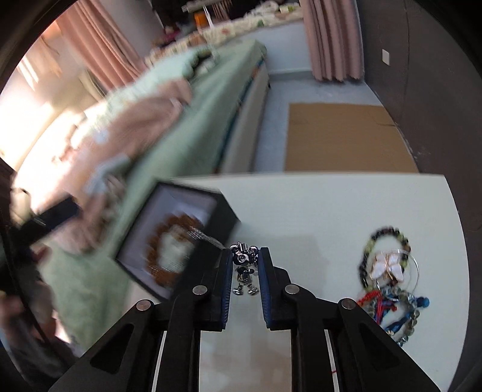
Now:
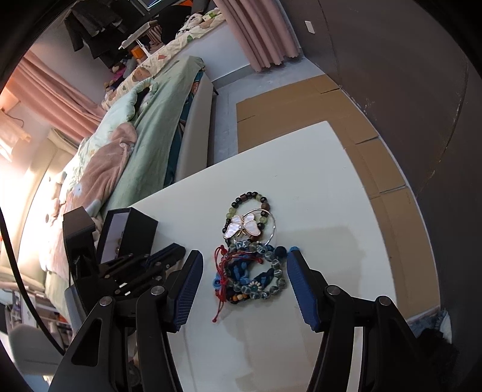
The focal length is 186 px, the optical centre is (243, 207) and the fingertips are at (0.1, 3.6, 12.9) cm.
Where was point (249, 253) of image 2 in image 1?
[391, 299]
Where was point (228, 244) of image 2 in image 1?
[363, 283]
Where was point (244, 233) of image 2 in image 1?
[388, 276]
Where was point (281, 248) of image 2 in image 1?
[421, 299]
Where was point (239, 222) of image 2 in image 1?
[384, 262]
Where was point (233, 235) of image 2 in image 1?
[379, 277]
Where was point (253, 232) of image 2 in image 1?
[398, 277]
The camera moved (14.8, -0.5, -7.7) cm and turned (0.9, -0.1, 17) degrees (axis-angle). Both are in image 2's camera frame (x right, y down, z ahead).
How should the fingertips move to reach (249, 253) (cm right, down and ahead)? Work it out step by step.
Same point in image 1: (391, 299)
Lens distortion: too large to triangulate
Estimated depth ≈ 18.9 cm
Right of the camera = (x - centre x) × depth / focal length = (249 - 243) × 18.9 / 186 = 0.6 cm
Down from the camera = (y - centre y) × depth / focal length = (253 - 207) × 18.9 / 186 = 4.7 cm
From the fingertips = (right, down, depth) - fingertips = (0.6, 4.7, 18.9) - (0.1, 3.6, 12.9) = (0.5, 1.1, 6.0) cm
Would closing now pinch that exact spot? no
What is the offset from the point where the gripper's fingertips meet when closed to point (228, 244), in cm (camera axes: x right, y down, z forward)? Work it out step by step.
Same point in image 1: (363, 283)
Lens distortion: too large to triangulate
Estimated depth ≈ 21.2 cm
Right of the camera = (x - centre x) × depth / focal length = (228 - 243) × 21.2 / 186 = -1.7 cm
Down from the camera = (y - centre y) × depth / focal length = (244 - 207) × 21.2 / 186 = 4.2 cm
From the fingertips = (right, down, depth) - fingertips = (-1.7, 4.2, 21.2) - (0.1, 3.6, 12.9) = (-1.8, 0.6, 8.3) cm
Would closing now pinch that exact spot? no
